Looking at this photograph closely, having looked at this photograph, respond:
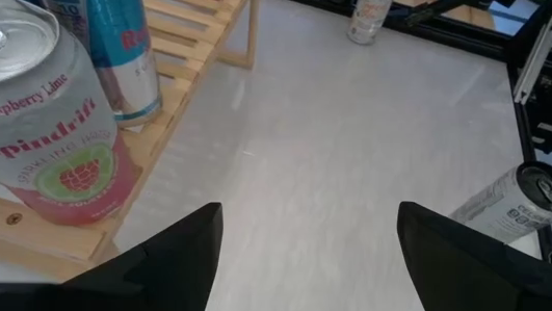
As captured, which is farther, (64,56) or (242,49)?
(242,49)

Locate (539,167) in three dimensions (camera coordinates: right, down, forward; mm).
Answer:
(247, 12, 313)

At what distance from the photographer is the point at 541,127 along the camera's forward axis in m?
0.749

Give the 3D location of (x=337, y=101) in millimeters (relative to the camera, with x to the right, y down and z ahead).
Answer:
(99, -87, 543)

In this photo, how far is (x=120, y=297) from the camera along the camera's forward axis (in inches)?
2.04

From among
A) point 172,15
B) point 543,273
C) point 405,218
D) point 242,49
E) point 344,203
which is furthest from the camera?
point 242,49

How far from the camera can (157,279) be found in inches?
2.49

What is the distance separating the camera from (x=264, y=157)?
465mm

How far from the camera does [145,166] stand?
0.246m

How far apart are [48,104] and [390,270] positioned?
1.270 ft

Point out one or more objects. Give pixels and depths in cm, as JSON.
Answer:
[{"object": "pink raspberry-lime can", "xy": [29, 123], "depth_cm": 13.2}, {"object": "blue can", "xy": [119, 39], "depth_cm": 19.6}]

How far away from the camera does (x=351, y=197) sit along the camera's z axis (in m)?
0.451

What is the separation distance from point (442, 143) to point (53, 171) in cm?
52.1

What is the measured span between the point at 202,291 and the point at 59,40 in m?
0.117

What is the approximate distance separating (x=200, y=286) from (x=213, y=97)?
44.9 centimetres

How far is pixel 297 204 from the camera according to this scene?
434mm

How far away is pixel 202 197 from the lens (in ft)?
1.381

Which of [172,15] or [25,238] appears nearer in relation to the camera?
[25,238]
